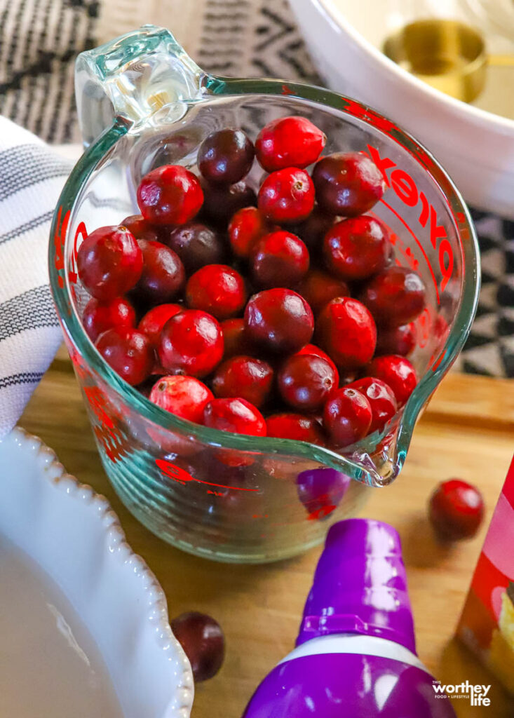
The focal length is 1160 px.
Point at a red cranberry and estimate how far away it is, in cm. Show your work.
Pixel: (109, 262)
Endpoints: (100, 301), (117, 227)
Size in the image = √((117 - 100)² + (301 - 227)²) = 76 px
True size ≈ 1.9 cm
Distance from the camera = focal length × true size / size in the image = 1160 × 1.9 / 76 = 29.0 cm
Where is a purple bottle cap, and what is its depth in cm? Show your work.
Pixel: (360, 586)
Endpoints: (357, 632), (364, 518)
Size in the image = √((364 - 357)² + (632 - 518)²) = 114 px
True size ≈ 2.9 cm
Distance from the camera = focal length × true size / size in the image = 1160 × 2.9 / 114 = 29.5 cm
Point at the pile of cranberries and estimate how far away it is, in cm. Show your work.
Pixel: (259, 292)
Endpoints: (100, 228), (414, 369)
Size in the image = √((414 - 100)² + (369 - 228)²) = 344 px
True size ≈ 9.1 cm
Distance from the camera = focal length × true size / size in the image = 1160 × 9.1 / 344 = 30.7 cm
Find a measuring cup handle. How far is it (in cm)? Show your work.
Pixel: (132, 80)
Endpoints: (78, 104), (188, 55)
Size in the image = √((188 - 78)² + (104 - 55)²) = 120 px
True size ≈ 3.3 cm
Distance from the camera = focal length × true size / size in the image = 1160 × 3.3 / 120 = 31.9 cm
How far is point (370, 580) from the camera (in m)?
0.298
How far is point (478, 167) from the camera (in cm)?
38.8
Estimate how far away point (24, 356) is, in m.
0.333
